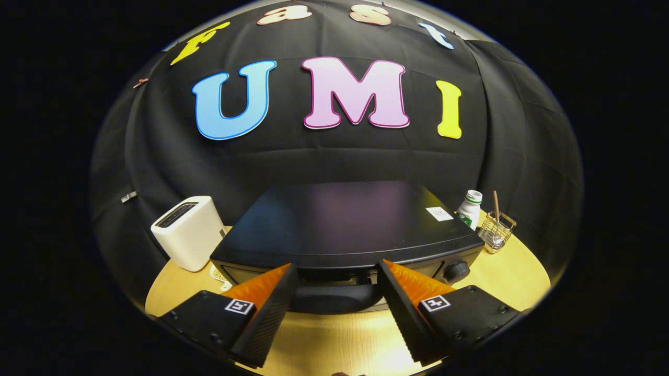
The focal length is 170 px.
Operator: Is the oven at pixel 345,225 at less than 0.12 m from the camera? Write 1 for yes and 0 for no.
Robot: 0
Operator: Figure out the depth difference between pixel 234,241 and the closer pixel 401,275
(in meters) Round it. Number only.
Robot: 0.06
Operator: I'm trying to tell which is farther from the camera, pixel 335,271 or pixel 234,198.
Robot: pixel 234,198
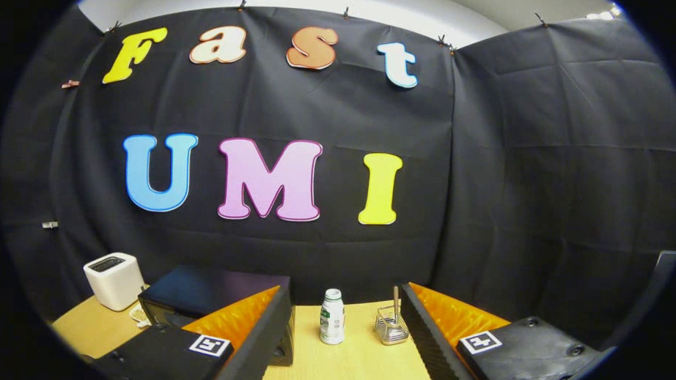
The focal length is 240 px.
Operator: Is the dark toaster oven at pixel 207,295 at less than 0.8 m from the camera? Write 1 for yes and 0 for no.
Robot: 1
